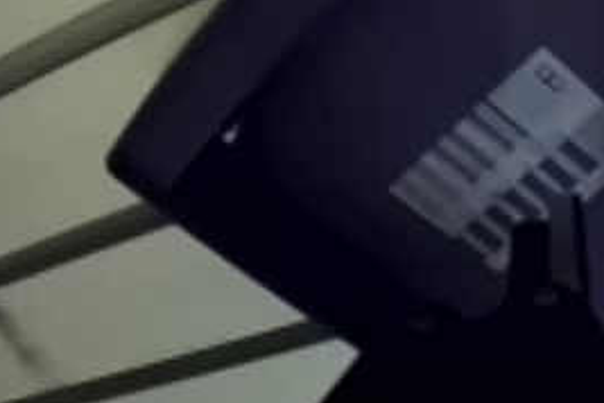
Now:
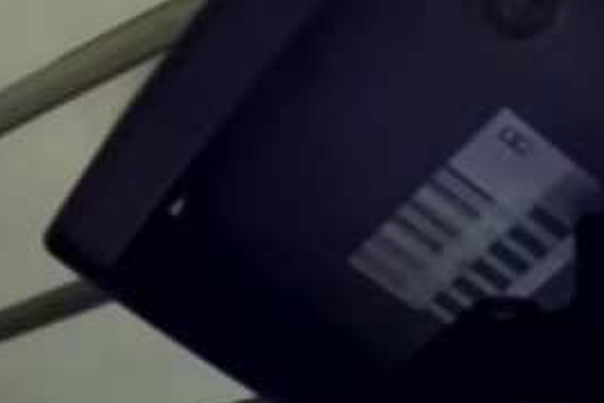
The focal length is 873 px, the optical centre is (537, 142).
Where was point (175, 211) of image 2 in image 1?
[229, 139]
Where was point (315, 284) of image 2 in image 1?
[357, 211]
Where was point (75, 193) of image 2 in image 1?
[141, 117]
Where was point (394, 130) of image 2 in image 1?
[440, 65]
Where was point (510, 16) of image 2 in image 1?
out of view
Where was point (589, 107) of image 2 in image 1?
out of view
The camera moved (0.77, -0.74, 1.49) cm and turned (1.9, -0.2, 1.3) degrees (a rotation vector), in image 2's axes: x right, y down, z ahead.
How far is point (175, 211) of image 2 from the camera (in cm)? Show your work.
Same point in image 1: (229, 139)
Lens distortion: too large to triangulate
Depth by eye ≈ 17.1 cm
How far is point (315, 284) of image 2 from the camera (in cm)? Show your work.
Same point in image 1: (357, 211)
Lens distortion: too large to triangulate
Depth by eye ≈ 18.6 cm
